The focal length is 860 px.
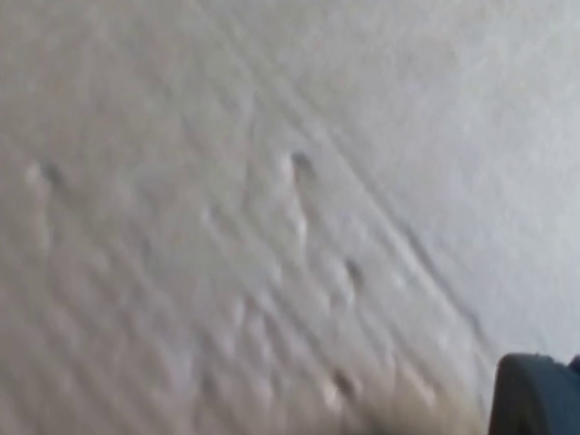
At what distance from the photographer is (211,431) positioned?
109 millimetres

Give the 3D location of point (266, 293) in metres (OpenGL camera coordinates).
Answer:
(-0.003, -0.010, -0.118)

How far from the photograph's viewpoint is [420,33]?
0.146 metres

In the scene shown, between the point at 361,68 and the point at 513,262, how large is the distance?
38 millimetres

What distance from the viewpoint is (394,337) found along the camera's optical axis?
0.123 m

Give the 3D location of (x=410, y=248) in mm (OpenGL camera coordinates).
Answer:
(18, -5, -130)

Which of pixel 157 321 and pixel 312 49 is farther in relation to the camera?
pixel 312 49

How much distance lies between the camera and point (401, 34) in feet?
0.473

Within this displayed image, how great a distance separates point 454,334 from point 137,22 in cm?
6.5

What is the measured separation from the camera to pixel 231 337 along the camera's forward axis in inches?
4.50

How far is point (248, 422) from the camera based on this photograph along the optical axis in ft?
0.365

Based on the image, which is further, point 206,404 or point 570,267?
point 570,267

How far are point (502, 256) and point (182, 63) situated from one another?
0.057 meters

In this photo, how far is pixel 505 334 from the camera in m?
0.130

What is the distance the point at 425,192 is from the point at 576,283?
0.091ft

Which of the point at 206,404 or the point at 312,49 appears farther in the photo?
the point at 312,49

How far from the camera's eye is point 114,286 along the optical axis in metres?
0.111

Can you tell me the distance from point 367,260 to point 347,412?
0.022 m

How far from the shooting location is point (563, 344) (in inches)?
5.23

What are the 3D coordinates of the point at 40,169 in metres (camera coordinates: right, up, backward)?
(-0.033, 0.006, -0.113)
